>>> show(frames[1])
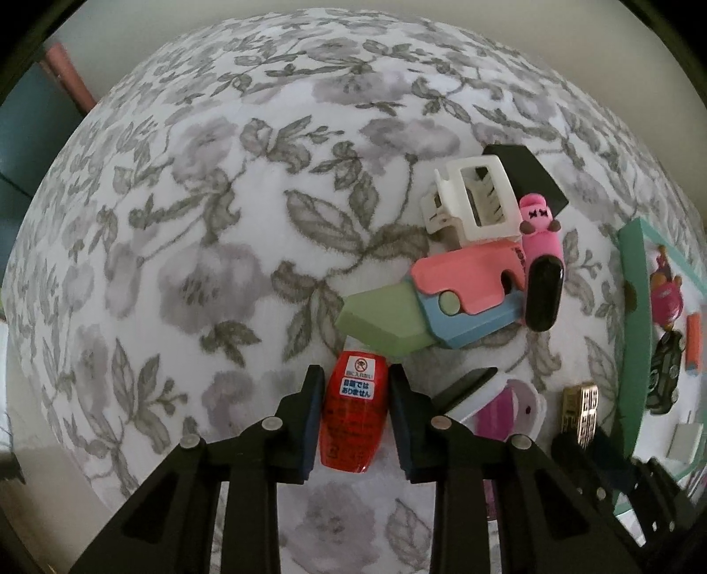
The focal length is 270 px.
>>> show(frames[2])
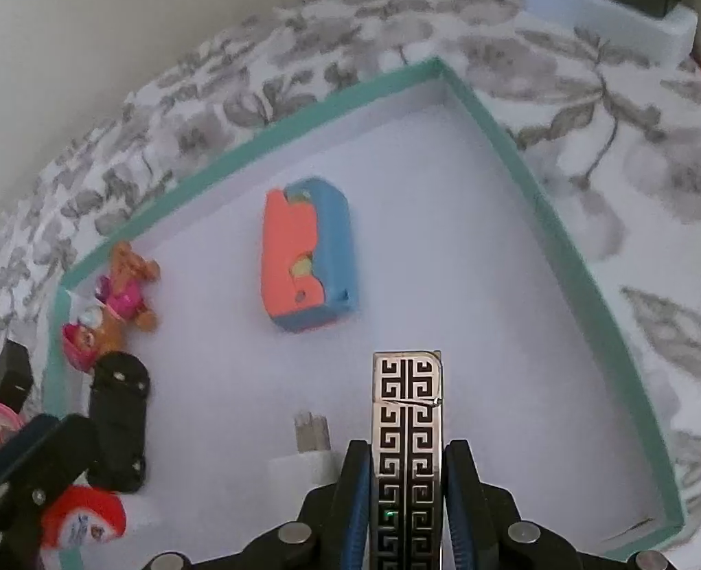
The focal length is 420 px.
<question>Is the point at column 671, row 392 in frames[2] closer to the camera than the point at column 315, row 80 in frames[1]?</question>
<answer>yes</answer>
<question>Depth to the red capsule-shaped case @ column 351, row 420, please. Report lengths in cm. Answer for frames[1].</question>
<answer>10.0 centimeters</answer>
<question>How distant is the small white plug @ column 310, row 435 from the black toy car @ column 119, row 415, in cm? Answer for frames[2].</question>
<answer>12.2 centimeters</answer>
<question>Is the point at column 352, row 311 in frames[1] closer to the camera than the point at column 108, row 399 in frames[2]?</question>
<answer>yes</answer>
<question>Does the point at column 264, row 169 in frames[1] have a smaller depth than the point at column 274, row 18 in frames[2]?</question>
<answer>yes</answer>
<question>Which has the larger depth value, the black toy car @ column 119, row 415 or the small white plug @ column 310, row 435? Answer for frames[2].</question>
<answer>the black toy car</answer>
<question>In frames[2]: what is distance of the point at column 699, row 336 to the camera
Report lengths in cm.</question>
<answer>12.1 centimeters</answer>
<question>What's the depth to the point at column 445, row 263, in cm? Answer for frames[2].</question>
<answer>17.4 centimeters</answer>
